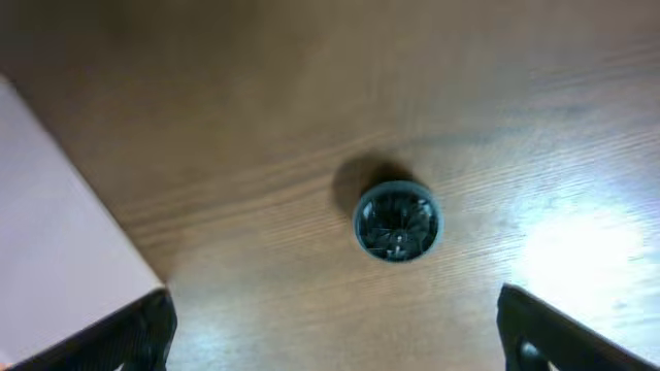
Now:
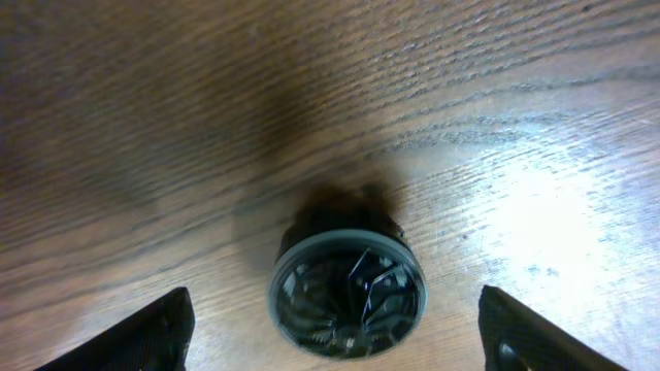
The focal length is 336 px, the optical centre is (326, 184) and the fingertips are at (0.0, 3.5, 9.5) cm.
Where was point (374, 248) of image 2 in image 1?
[415, 193]
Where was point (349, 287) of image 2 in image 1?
[400, 214]
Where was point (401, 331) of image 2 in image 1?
[427, 244]
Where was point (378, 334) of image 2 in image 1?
[413, 243]
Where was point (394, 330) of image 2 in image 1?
[422, 242]
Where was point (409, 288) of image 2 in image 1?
[433, 217]
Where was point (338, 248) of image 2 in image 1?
[395, 192]
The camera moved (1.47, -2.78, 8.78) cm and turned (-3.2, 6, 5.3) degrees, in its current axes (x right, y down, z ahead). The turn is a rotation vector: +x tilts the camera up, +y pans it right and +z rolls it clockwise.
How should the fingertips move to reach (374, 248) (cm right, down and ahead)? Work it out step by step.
Match in image 1: (415, 193)
Lens distortion: small
Without the rotation = (415, 193) rotated by (3.2, -6, -5.3) degrees = (378, 168)
Shift in y = 168 - 248 = -80 px
Pixels from centre = 168 - 184 = -16 px
Depth = (focal length * move down - pixels from centre * move ahead) / shift = (336 * (-2.78) - (-16) * 8.78) / (-80) = (-934.08 - (-140.48)) / (-80) = -793.6 / (-80) = 9.9 cm
Right of the camera = (x - centre x) * depth / focal length = (374 - 326) * 9.9 / 336 = 1.4 cm
Down from the camera = (y - centre y) * depth / focal length = (248 - 184) * 9.9 / 336 = 1.9 cm
Offset = (right, down, depth) - fingertips = (1.4, 1.9, 9.9) - (0.0, 3.5, 9.5) = (1.4, -1.6, 0.4) cm
Between the fingers? maybe
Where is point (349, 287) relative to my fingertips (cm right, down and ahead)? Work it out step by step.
Match in image 1: (400, 214)
Lens distortion: small
Without the rotation = (400, 214) rotated by (3.2, -6, -5.3) degrees = (365, 190)
Shift in y = 190 - 287 = -97 px
Pixels from centre = 190 - 184 = 6 px
Depth = (focal length * move down - pixels from centre * move ahead) / shift = (336 * (-2.78) - 6 * 8.78) / (-97) = (-934.08 - 52.68) / (-97) = -986.76 / (-97) = 10.2 cm
Right of the camera = (x - centre x) * depth / focal length = (349 - 326) * 10.2 / 336 = 0.7 cm
Down from the camera = (y - centre y) * depth / focal length = (287 - 184) * 10.2 / 336 = 3.1 cm
Offset = (right, down, depth) - fingertips = (0.7, 3.1, 10.2) - (0.0, 3.5, 9.5) = (0.7, -0.4, 0.7) cm
Between the fingers? maybe
